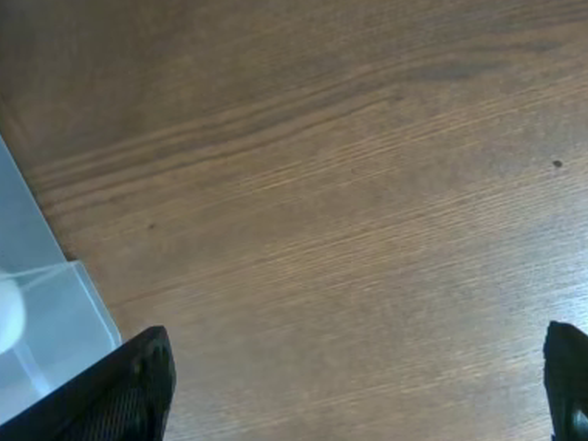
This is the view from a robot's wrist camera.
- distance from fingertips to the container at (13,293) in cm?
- 33.4 centimeters
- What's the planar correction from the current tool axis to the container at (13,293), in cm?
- 22.7 centimeters left, 14.4 centimeters down
